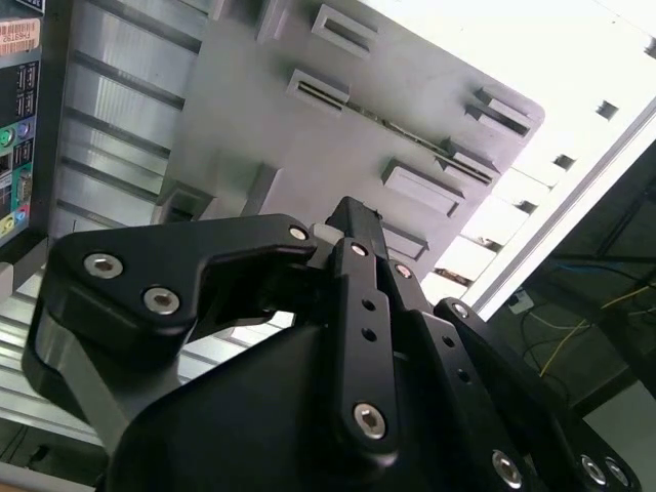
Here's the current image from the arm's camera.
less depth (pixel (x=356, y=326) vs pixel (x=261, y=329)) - pixel (x=356, y=326)
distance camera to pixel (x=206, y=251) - 9.1 cm
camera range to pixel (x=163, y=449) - 5.4 cm
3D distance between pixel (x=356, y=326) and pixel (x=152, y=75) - 25.2 cm
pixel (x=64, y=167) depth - 30.2 cm
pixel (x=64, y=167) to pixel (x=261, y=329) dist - 21.2 cm
